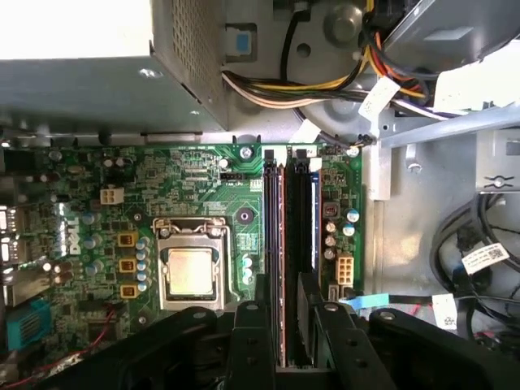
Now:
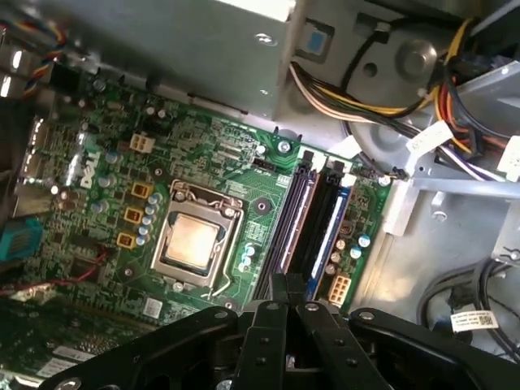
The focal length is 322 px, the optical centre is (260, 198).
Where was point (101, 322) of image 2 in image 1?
hidden
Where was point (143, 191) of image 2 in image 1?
[129, 240]
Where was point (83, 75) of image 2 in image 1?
[36, 151]
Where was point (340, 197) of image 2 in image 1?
[313, 183]
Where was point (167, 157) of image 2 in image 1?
[141, 200]
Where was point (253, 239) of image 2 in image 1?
[248, 249]
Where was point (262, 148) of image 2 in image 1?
[224, 161]
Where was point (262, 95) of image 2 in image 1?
[195, 116]
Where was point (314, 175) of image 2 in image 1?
[281, 171]
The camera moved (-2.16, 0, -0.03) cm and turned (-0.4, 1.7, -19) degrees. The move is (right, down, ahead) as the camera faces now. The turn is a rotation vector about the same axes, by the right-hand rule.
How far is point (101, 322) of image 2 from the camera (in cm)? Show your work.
In image 1: hidden, so can't triangulate
Estimated depth ≈ 21.4 cm
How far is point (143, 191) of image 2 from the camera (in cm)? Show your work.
In image 1: (129, 240)
Lens distortion: small
Without the rotation = (129, 240) rotated by (0.4, -1.7, 19) degrees = (112, 191)
Disparity in x = 112 - 143 = -31 px
Pixels from centre = 112 - 260 = -148 px
Depth = (focal length * move right - pixels from centre * move ahead) / disparity = (322 * (-2.16) - (-148) * (-0.03)) / (-31) = (-695.52 - 4.44) / (-31) = -699.96 / (-31) = 22.6 cm
